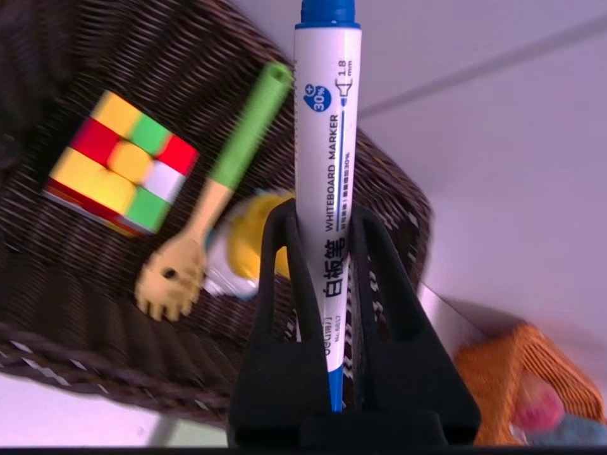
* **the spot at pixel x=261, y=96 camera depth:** 25 cm
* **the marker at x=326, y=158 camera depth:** 11 cm
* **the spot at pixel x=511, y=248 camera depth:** 35 cm
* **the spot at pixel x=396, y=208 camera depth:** 32 cm
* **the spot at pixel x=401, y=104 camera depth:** 25 cm
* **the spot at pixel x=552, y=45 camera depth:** 19 cm
